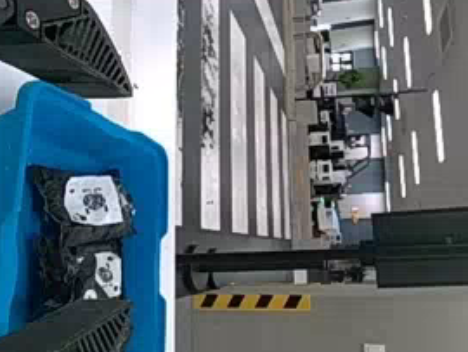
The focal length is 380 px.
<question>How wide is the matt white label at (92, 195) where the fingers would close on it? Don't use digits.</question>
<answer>six centimetres</answer>
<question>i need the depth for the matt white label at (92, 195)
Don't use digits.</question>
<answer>forty-two centimetres</answer>
